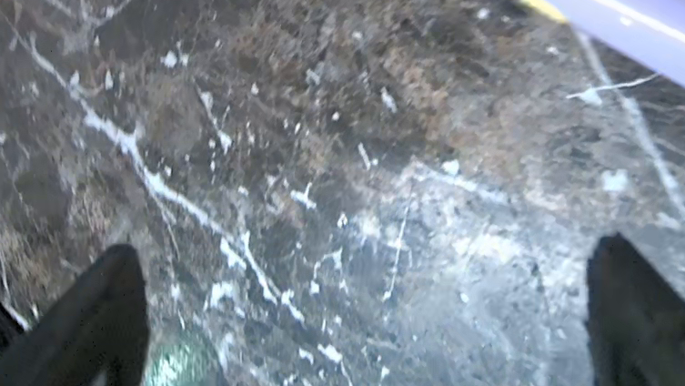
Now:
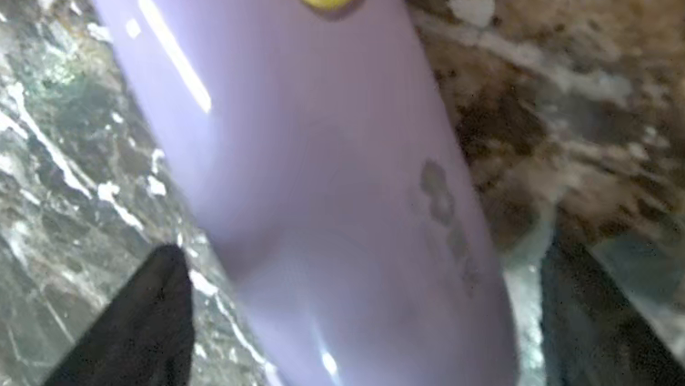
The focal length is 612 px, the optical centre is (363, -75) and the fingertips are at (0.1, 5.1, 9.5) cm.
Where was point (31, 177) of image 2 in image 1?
[243, 296]
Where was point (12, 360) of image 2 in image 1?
out of view
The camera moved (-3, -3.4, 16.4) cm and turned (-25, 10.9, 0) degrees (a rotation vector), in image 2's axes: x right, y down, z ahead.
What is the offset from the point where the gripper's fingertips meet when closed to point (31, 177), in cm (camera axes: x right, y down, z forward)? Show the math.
In image 1: (243, 296)
Lens distortion: small, but non-square pixels can throw off triangulation
Depth ≈ 16.9 cm
Right of the camera ≈ -9.2 cm
Down from the camera ≈ 6.5 cm
From the fingertips = (right, down, depth) − fingertips = (-9.2, 6.5, 16.9) − (0.1, 5.1, 9.5) = (-9.3, 1.4, 7.4) cm
Would closing now pinch that exact spot? no
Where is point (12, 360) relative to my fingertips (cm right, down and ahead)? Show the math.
In image 1: out of view, so can't triangulate
Depth ≈ 21.9 cm
Right of the camera ≈ -12.6 cm
Down from the camera ≈ 14.5 cm
From the fingertips = (right, down, depth) − fingertips = (-12.6, 14.5, 21.9) − (0.1, 5.1, 9.5) = (-12.7, 9.4, 12.4) cm
Would closing now pinch that exact spot? no
